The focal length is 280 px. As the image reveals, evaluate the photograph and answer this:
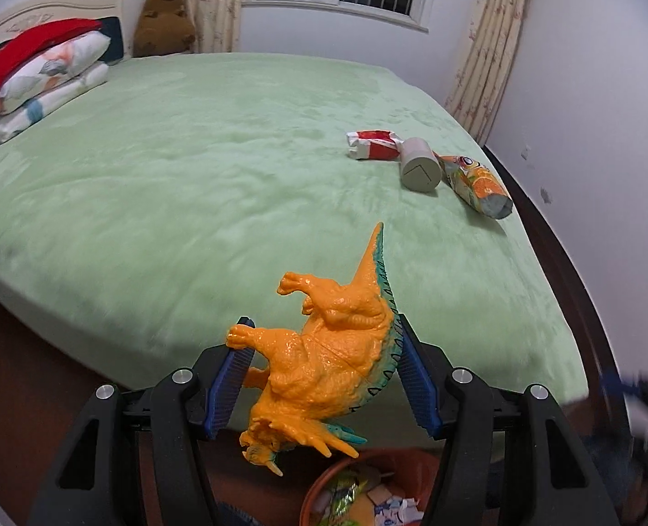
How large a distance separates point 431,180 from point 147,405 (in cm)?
33.0

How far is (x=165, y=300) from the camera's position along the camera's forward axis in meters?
0.181

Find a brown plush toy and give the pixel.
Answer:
(164,22)

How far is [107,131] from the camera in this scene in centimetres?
37.2

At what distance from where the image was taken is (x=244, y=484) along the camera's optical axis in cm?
44.0

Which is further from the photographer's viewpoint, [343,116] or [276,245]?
[343,116]

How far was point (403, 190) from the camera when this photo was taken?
311mm

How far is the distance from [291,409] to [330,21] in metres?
2.454

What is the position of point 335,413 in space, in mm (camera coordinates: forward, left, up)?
(77, -4, -46)

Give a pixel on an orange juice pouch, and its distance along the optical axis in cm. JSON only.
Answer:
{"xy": [477, 186], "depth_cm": 27.6}

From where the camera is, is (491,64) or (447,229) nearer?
(447,229)

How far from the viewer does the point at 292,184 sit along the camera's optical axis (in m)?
0.286

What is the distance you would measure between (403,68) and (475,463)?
2.452 meters

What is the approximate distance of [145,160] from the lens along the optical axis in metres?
0.295

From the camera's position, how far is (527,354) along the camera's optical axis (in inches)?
7.74

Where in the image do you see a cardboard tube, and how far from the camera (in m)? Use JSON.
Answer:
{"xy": [420, 171], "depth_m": 0.298}

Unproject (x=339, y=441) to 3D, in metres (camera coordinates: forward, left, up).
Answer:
(0.073, -0.005, -0.054)

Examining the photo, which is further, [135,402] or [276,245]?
[276,245]

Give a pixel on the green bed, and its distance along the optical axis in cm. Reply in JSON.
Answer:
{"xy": [185, 163], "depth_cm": 29.5}

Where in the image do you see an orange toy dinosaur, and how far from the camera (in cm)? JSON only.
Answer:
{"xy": [322, 359], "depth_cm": 8.2}

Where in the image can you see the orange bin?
(367, 505)

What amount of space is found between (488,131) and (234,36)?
2.249 m

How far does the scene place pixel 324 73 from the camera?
2.878ft
